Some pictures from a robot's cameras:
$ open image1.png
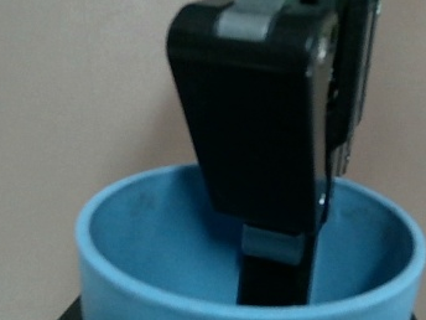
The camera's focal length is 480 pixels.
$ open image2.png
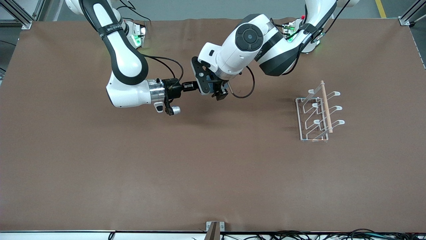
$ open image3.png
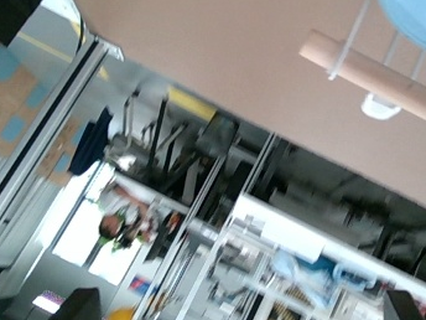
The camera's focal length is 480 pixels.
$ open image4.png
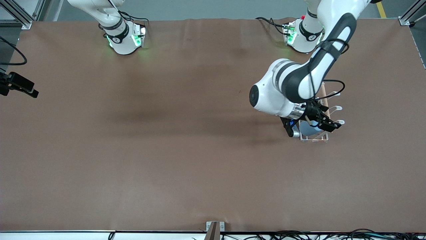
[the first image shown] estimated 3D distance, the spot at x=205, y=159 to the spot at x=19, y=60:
0.372 metres
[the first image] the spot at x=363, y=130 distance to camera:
0.474 metres
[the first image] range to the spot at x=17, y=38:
0.433 metres
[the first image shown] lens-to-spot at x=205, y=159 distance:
0.111 metres
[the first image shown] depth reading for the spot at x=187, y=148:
0.450 metres
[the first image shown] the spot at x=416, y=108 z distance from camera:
0.482 metres
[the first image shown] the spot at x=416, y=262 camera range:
0.105 metres
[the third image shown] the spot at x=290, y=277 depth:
2.324 metres
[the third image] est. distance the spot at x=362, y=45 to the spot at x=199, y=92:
0.463 metres
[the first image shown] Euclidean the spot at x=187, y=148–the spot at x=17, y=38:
0.174 metres
